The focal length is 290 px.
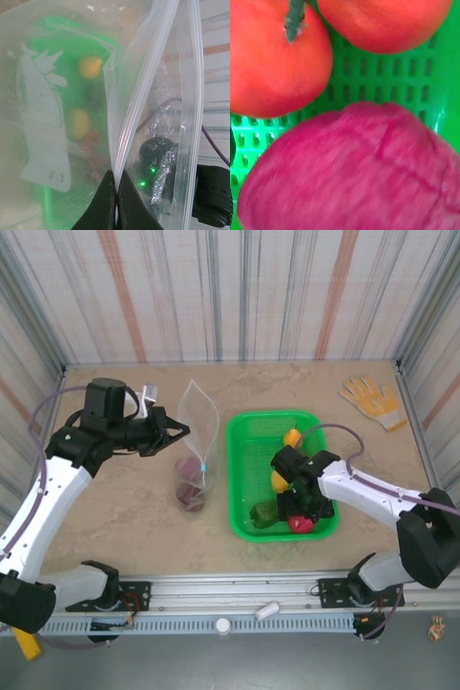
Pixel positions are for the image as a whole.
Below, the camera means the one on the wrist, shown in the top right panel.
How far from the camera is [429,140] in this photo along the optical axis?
3.50 inches

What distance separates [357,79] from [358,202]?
5.6 cm

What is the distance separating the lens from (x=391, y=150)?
8.2cm

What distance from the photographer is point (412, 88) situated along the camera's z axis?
11.9 centimetres

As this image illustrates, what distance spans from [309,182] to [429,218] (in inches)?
1.28

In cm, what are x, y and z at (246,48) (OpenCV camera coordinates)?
(-2.6, -1.8, 7.7)

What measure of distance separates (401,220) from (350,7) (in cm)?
5.7

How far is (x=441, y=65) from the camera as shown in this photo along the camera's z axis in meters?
0.114

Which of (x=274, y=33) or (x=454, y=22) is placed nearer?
(x=274, y=33)

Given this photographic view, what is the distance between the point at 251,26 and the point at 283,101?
0.022 metres

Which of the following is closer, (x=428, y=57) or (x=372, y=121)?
(x=372, y=121)

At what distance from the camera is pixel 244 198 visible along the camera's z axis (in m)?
0.087

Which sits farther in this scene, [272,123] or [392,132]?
[272,123]

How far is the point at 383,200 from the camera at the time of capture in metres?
0.076

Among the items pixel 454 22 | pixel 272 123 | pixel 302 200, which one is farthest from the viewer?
pixel 272 123

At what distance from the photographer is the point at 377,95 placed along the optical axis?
0.120m

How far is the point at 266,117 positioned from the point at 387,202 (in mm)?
43

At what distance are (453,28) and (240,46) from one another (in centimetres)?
7.7

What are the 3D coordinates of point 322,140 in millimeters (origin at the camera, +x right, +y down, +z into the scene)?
(-6, 7, 85)

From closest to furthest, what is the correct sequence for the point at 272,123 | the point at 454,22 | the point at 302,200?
1. the point at 302,200
2. the point at 454,22
3. the point at 272,123

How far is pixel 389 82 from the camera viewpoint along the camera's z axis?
118 mm

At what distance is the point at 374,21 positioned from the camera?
0.077 metres

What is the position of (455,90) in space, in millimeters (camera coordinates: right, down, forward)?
(46, -10, 119)
